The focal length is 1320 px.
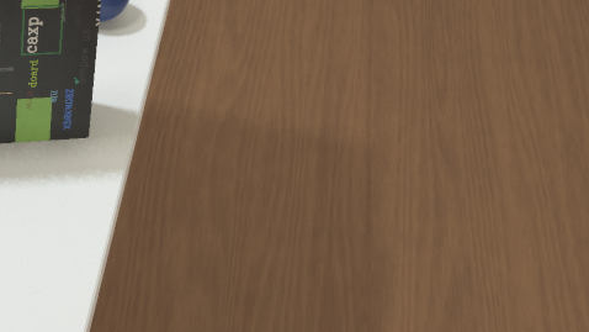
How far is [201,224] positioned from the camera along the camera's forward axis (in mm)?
2386

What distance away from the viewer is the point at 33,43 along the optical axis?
111.2 cm

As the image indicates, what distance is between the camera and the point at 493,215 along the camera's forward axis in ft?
8.346

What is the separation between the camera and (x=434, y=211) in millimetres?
2523
